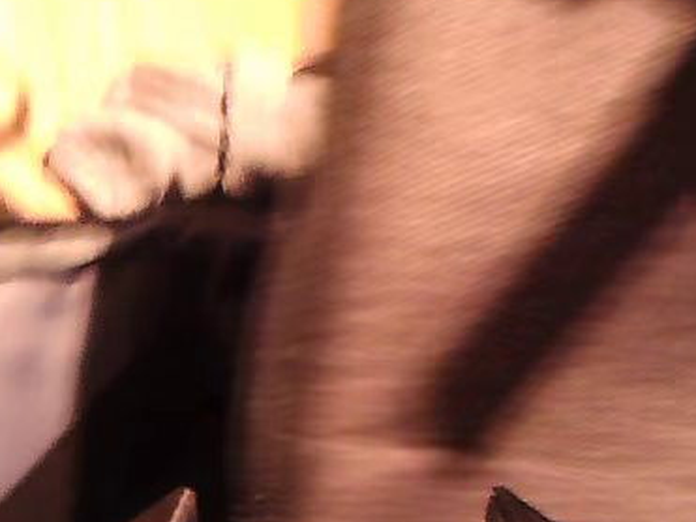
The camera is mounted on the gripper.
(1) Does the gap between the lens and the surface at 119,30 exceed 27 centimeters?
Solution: Yep.
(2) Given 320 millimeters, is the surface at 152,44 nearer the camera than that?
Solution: Nope.
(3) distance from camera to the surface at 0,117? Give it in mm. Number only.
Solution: 369
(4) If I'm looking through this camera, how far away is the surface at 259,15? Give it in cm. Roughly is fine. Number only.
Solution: 56
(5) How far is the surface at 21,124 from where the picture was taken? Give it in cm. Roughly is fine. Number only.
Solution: 38
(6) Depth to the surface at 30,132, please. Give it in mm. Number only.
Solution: 378
